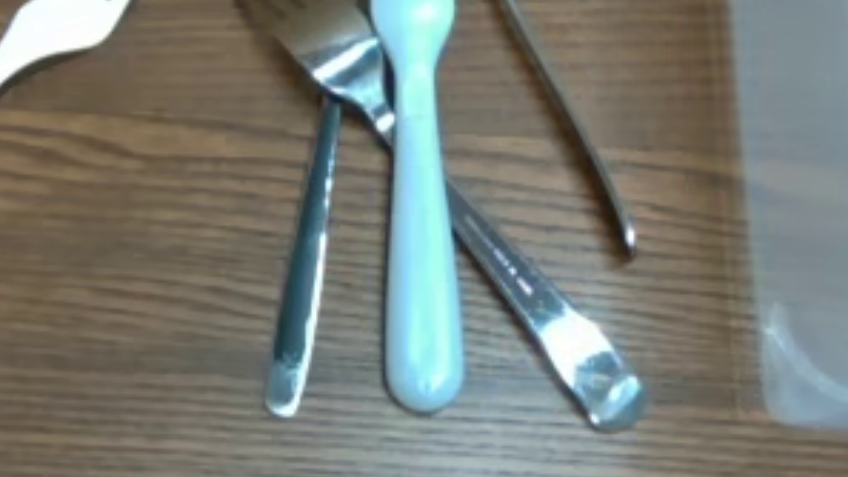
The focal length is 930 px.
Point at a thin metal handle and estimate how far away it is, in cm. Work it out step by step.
Pixel: (298, 318)
Opposite edges: (280, 416), (333, 97)
Apparent size = √((333 − 280)² + (416 − 97)²) = 323 px
Actual size ≈ 9.9 cm
Distance = focal length × actual size ÷ apparent size = 930 × 9.9 ÷ 323 = 28.5 cm
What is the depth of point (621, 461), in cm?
26.4
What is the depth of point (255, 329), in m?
0.267
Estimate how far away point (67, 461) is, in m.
0.249
